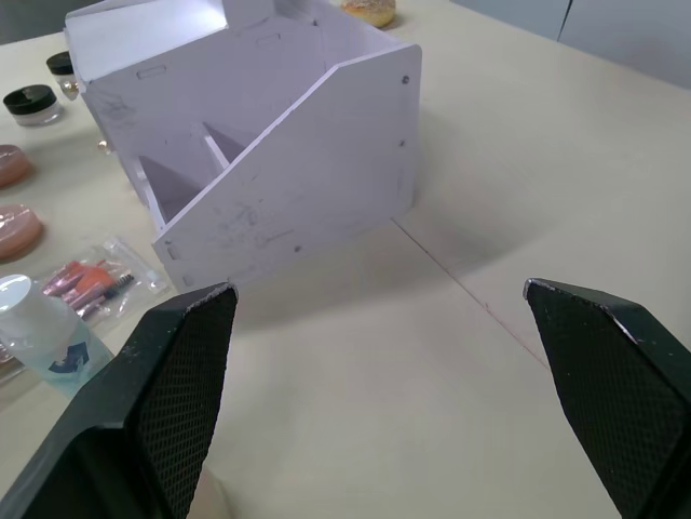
1. Okay, the spot at (x=240, y=262) versus the spot at (x=78, y=133): which one's closer to the camera?
Of the spot at (x=240, y=262) and the spot at (x=78, y=133), the shallower in depth is the spot at (x=240, y=262).
2. what depth is the spot at (x=343, y=129) at
Report lengths in millimeters.
From the lens, the spot at (x=343, y=129) is about 266 mm away.
3. Does the spot at (x=191, y=82) lie beyond 700 mm of the camera? True or false?
false
